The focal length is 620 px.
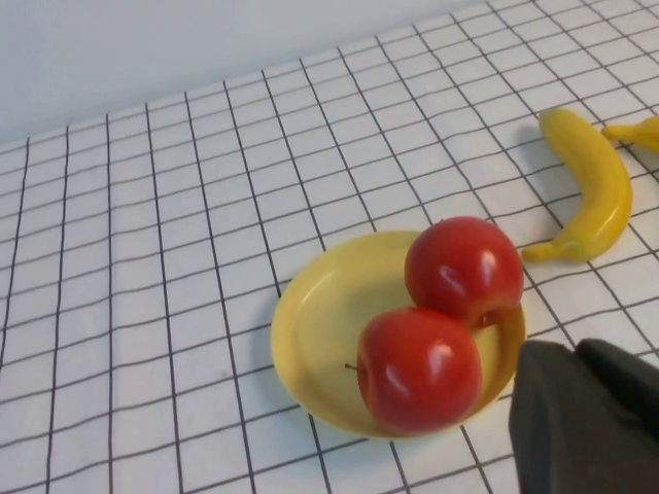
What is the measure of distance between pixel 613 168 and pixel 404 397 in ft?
0.875

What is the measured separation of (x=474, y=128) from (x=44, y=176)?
18.10 inches

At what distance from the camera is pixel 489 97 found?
2.077ft

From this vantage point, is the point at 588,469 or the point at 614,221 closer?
the point at 588,469

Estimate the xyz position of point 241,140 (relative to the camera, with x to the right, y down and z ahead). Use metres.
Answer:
(-0.090, -0.123, 0.663)

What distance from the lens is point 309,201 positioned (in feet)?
1.907

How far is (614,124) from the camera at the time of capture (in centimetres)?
57.6

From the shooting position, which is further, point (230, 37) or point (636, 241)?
point (230, 37)

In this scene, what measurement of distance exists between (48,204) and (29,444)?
10.95 inches

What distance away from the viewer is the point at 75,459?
44.7 centimetres

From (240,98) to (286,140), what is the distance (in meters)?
0.107

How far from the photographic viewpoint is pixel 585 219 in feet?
1.546

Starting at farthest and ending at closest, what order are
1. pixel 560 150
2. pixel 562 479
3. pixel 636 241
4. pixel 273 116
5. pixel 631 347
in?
pixel 273 116
pixel 560 150
pixel 636 241
pixel 631 347
pixel 562 479

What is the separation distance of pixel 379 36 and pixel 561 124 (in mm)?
286

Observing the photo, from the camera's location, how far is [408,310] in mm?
387

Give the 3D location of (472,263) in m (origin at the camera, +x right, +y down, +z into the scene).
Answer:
(0.094, 0.005, 0.400)

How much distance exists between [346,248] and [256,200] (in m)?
0.130

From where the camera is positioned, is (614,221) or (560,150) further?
(560,150)

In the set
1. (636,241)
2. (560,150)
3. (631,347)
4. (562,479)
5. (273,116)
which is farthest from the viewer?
(273,116)

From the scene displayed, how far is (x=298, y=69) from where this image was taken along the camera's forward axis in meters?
0.733

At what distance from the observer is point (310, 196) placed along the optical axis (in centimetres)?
58.5

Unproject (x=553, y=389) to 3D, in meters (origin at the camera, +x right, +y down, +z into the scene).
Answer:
(0.033, 0.019, 0.091)

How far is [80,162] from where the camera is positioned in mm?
693
